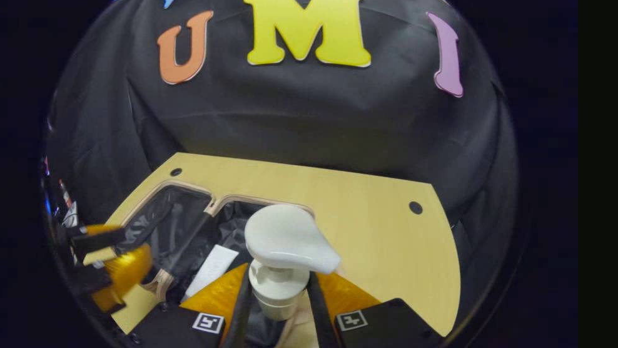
### How much larger is the depth of the wooden table seen at (378, 242) than that of the white pump bottle seen at (287, 247), in m?
0.350

### How much larger is the depth of pixel (341, 164) than that of pixel (400, 224), in m?
0.214

### How much larger is the depth of pixel (308, 36) than that of pixel (269, 283), in m?
0.350

### In the actual world, pixel (319, 129) is how far from the white pump bottle seen at (287, 247), in m?
0.576

### Which is closer to where the photo was taken from, pixel (330, 46) or pixel (319, 129)?
pixel (330, 46)

### Can you tell how far pixel (354, 141) is from the camera, in m?
0.636

### How far do you reckon pixel (308, 36) is from the wooden table seen at (378, 242), in m?
0.629

